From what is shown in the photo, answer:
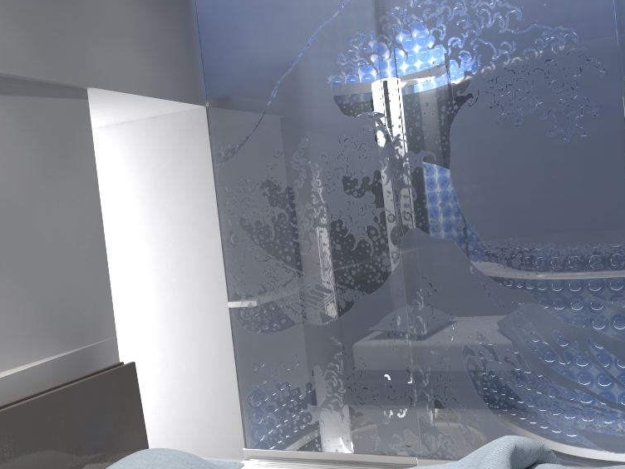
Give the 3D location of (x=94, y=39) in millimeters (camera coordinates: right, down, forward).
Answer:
(-967, -864, 3249)

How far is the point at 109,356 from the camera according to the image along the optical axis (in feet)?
10.5

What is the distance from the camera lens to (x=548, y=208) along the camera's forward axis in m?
3.34

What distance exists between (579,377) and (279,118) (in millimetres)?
1942

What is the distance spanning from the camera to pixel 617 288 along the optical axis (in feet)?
10.7

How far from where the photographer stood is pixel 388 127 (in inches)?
143

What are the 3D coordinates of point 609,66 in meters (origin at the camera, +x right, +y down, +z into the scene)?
(1.28, -0.72, 3.19)

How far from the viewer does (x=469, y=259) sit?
351cm

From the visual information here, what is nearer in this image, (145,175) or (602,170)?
(602,170)

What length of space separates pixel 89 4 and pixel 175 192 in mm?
1267

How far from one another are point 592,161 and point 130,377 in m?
2.18

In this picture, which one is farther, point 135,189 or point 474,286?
point 135,189

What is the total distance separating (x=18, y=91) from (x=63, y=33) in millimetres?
362

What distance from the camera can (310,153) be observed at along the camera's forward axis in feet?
12.6

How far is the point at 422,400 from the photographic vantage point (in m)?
3.65

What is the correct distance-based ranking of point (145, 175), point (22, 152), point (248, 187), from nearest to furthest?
point (22, 152) < point (248, 187) < point (145, 175)

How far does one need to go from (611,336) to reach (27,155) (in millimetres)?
2583

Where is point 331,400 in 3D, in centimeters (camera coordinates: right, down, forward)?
(10, 87, 389)

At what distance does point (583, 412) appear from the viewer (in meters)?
3.35

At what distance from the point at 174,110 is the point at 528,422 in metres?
2.45

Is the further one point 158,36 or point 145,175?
point 145,175

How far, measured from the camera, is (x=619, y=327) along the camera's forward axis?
10.7ft

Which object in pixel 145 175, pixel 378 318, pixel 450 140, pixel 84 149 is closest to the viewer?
pixel 84 149
